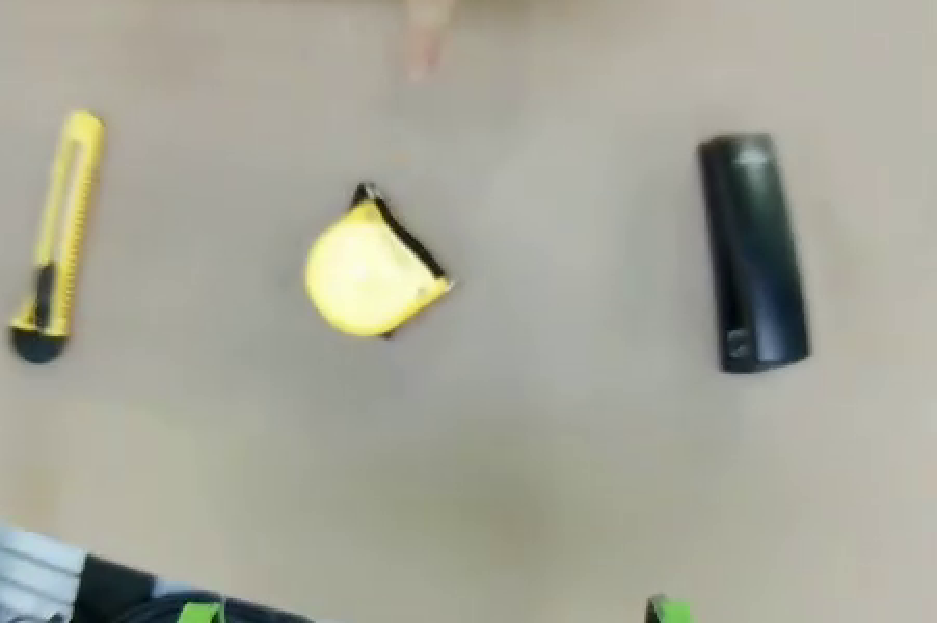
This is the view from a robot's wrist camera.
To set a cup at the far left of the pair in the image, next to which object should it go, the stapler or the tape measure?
the tape measure

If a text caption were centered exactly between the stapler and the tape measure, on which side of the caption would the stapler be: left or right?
right

